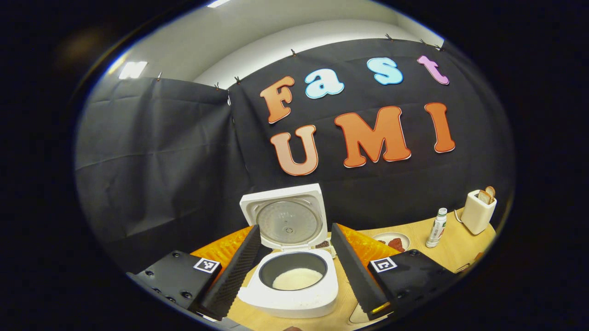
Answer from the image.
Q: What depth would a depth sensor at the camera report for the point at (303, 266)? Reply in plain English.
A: Roughly 421 mm.
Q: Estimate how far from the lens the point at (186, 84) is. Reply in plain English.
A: Somewhere near 734 mm.
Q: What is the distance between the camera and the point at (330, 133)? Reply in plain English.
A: It's about 772 mm away.
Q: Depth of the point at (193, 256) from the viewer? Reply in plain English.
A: Estimated at 62 mm.
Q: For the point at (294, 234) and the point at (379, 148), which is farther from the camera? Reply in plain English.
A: It would be the point at (379, 148).
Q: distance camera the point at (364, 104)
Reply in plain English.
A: I'd say 642 mm.
